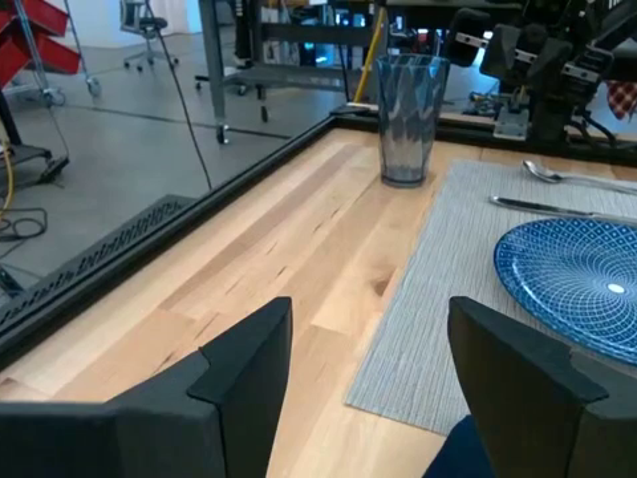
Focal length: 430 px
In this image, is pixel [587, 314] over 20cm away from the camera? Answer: Yes
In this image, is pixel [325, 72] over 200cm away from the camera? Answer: Yes
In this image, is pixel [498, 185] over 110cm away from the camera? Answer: No
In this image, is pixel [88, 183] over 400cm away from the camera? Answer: No
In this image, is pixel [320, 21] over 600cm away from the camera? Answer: No
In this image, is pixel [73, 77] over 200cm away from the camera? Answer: Yes
